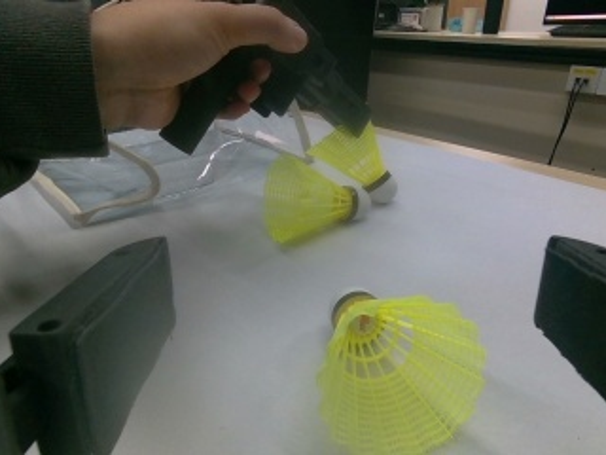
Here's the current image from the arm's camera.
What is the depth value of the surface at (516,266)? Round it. About 0.26 metres.
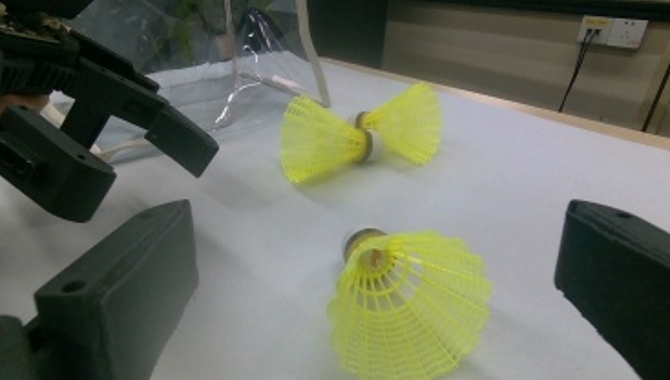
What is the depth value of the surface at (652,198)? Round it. About 0.28 metres.
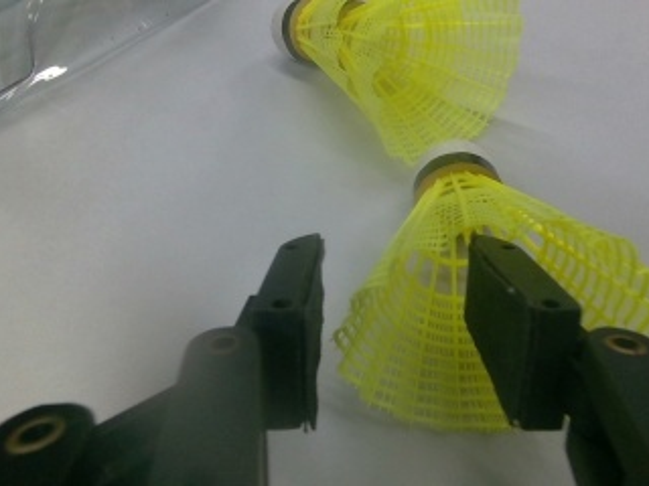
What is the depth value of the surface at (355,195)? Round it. About 0.16 metres.
